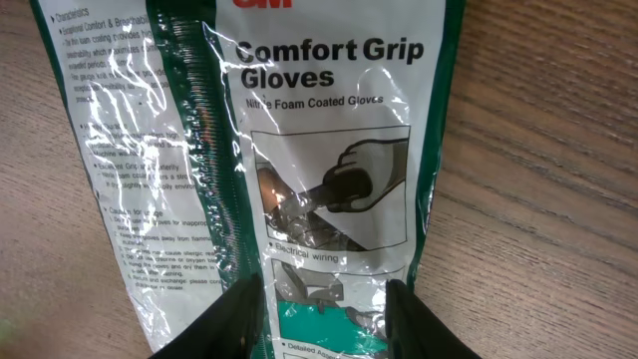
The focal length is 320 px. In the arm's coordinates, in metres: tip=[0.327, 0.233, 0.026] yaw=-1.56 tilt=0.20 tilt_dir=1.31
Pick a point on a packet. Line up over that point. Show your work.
Packet: at (255, 108)
Going straight down, the gripper lands at: (325, 262)
Offset right in the picture ≈ -0.021 m
Offset up in the picture ≈ 0.051 m
Picture right, in the arm's axes = (cos(yaw), sin(yaw)) = (cos(-1.56), sin(-1.56)) = (0.011, -1.000)
Picture up, in the arm's axes = (-sin(yaw), cos(yaw)) = (1.000, 0.011)
Move = offset right * picture right + offset up * picture up = -0.021 * (0.011, -1.000) + 0.051 * (1.000, 0.011) = (0.051, 0.022) m
Target = tip + move = (0.327, 0.233) + (0.051, 0.022) = (0.378, 0.255) m
Distance to move = sqrt(0.051^2 + 0.022^2) = 0.056 m
Already lined up (within 0.02 m)? 0.056 >= 0.02, so no
